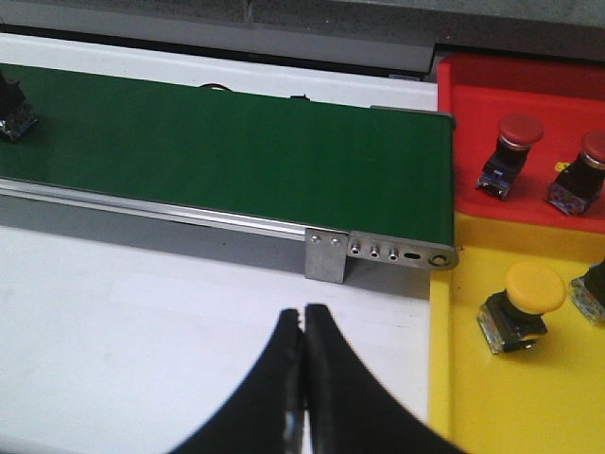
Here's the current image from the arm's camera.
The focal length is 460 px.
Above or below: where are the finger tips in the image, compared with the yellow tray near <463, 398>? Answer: above
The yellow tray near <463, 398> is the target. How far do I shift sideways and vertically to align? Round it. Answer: 11 centimeters right / 17 centimeters down
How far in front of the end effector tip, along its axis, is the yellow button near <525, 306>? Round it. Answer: ~17 centimeters
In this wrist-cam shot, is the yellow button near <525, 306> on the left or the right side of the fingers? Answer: right
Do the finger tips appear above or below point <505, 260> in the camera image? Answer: below
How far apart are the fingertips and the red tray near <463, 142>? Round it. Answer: ~44 centimeters
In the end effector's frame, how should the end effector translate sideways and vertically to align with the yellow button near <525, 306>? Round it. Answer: 14 centimeters right / 9 centimeters down
